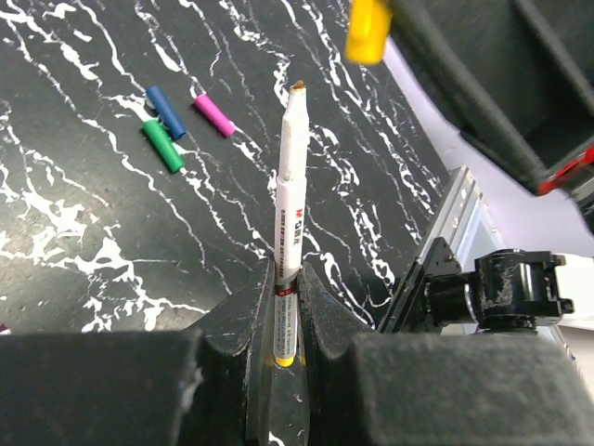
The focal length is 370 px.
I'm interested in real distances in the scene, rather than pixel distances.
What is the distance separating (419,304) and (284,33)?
358mm

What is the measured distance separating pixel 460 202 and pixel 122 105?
1.748ft

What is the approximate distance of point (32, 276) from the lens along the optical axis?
8.37 inches

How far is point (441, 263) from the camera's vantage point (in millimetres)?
503

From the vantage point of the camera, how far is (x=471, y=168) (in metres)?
0.640

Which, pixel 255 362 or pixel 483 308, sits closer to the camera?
pixel 255 362

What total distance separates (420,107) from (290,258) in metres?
0.551

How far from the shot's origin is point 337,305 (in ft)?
0.322

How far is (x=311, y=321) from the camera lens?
0.088 meters

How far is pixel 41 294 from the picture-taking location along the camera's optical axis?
213 mm

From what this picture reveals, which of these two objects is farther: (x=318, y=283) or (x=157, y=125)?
(x=157, y=125)

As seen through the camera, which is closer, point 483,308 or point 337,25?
point 483,308

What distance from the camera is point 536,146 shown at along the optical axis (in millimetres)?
115

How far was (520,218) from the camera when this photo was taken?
0.650 meters

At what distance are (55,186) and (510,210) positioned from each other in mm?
689

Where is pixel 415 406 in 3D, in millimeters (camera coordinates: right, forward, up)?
(10, 30, -15)

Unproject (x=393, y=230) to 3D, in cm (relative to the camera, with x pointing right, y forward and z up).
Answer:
(13.2, 46.5, -0.7)

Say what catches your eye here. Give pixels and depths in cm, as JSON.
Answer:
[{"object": "blue cap", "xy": [168, 111], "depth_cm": 28.2}, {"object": "magenta cap", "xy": [214, 115], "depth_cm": 31.3}, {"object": "table", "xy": [75, 233], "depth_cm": 23.2}, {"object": "pen", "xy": [290, 186], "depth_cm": 11.6}]
